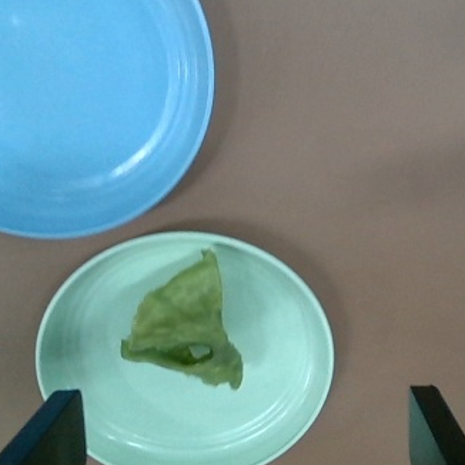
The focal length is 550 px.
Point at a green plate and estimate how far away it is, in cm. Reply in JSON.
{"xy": [161, 427], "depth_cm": 40.3}
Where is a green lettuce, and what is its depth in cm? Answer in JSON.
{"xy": [177, 334], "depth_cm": 32.2}
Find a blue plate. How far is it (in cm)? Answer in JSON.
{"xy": [29, 60], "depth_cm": 31.9}
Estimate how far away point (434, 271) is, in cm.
38.8
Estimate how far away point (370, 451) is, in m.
0.435
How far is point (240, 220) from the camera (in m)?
0.367
